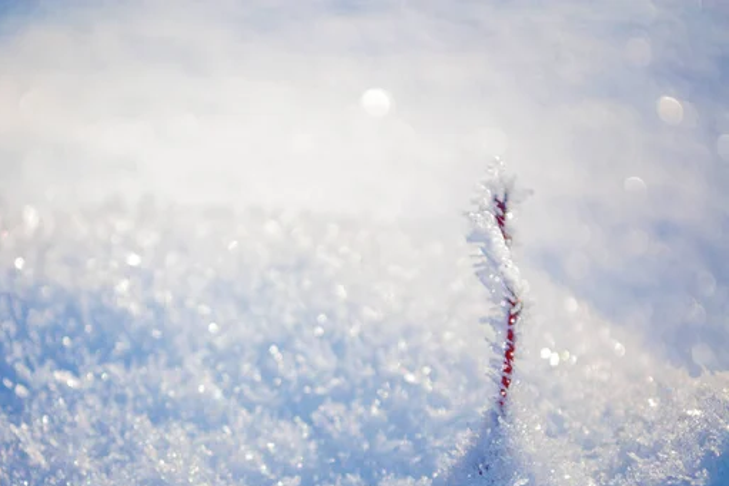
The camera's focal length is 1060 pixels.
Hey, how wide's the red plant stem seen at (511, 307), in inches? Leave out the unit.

0.1

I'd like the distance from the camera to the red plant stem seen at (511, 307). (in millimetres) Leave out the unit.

260

